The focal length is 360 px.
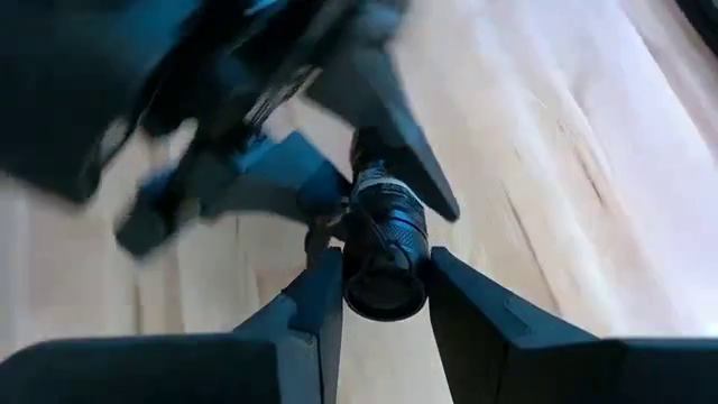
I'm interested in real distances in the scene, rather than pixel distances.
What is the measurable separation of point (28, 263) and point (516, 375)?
0.265 meters

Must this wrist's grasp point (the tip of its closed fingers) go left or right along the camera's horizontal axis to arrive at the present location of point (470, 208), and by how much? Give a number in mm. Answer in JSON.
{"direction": "right", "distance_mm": 63}

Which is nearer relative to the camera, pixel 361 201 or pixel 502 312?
pixel 502 312

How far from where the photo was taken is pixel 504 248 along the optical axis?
0.235 metres

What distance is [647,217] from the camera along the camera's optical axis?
0.824 ft

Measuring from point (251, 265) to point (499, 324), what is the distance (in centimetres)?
18.1

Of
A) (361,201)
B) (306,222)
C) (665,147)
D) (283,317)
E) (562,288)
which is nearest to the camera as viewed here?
(283,317)

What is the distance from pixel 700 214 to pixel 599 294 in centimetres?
10.4

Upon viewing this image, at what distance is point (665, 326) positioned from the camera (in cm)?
22.7

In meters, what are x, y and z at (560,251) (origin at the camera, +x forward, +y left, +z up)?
(0.237, -0.130, -0.032)

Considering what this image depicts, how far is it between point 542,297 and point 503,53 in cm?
19.0

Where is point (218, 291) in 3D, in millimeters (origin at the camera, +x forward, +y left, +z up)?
(213, 83, -51)

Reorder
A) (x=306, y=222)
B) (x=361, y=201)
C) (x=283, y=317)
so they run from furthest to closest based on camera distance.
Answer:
1. (x=306, y=222)
2. (x=361, y=201)
3. (x=283, y=317)

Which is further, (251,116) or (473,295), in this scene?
(251,116)

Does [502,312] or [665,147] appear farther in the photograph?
[665,147]

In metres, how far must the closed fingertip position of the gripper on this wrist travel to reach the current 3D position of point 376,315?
0.016

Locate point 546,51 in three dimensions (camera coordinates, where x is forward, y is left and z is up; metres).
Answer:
(0.296, -0.152, 0.124)

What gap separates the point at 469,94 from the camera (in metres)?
0.275

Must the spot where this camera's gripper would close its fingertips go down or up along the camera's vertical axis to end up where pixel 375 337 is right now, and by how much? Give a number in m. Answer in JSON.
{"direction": "down", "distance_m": 0.059}

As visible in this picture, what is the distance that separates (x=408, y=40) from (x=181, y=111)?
0.719ft

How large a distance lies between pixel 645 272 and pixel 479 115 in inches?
5.96

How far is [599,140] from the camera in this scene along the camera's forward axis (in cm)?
27.0

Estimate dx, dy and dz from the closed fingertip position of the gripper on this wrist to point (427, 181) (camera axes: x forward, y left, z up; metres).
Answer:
(0.020, -0.013, 0.026)

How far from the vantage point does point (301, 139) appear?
0.156 meters

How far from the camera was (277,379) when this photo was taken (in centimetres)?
4.1

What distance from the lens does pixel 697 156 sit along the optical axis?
0.272 metres

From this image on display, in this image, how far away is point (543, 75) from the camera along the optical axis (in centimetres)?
28.7
